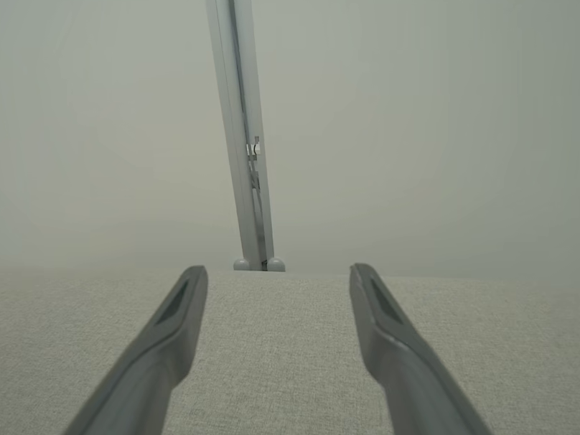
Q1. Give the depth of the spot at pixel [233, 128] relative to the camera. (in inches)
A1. 26.7

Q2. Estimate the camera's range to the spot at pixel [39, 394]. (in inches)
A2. 10.4

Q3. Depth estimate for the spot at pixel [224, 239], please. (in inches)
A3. 30.0

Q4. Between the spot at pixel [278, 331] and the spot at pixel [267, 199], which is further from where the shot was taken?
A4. spot at pixel [267, 199]

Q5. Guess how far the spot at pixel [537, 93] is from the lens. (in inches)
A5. 21.8

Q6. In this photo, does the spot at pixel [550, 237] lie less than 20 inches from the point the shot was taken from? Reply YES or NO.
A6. NO

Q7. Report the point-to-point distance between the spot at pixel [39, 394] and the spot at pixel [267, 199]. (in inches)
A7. 20.2

